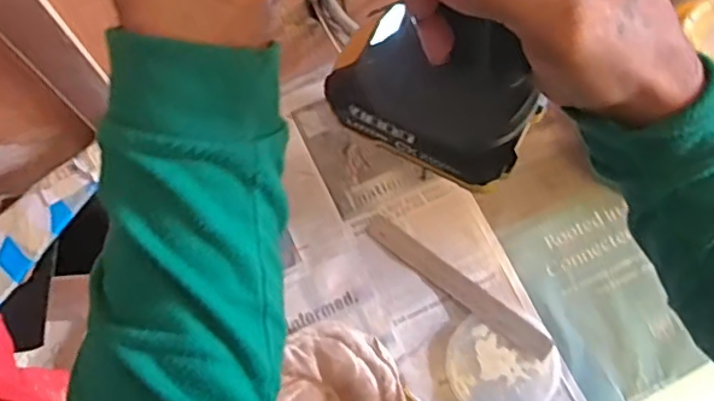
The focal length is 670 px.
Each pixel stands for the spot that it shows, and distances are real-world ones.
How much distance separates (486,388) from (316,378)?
0.175m

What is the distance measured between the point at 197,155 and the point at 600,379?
562mm

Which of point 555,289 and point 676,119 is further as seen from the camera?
point 555,289

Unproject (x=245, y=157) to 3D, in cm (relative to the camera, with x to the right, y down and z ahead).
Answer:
(-4.6, -1.8, 27.9)

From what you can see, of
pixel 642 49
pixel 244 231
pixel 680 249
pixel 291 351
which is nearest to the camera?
pixel 642 49

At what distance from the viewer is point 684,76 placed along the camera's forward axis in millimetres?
277

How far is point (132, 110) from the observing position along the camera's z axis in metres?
0.265

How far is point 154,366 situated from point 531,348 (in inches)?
19.40

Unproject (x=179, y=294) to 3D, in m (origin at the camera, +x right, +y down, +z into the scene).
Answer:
(-0.074, 0.039, 0.282)

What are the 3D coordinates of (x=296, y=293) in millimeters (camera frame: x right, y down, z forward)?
(-67, 103, 745)

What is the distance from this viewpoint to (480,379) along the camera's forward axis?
68.8 cm

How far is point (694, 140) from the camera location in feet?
0.925

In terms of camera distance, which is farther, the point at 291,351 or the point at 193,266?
the point at 291,351

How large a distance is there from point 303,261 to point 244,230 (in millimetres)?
471

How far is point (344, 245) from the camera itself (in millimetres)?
755

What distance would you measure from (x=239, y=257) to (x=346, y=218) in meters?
0.475

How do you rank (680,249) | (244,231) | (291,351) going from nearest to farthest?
(244,231) < (680,249) < (291,351)

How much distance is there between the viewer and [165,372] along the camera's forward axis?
286 millimetres

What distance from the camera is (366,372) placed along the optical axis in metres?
0.683

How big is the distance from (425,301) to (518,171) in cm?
18.7

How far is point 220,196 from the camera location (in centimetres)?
27.8

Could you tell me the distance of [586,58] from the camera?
0.806 feet
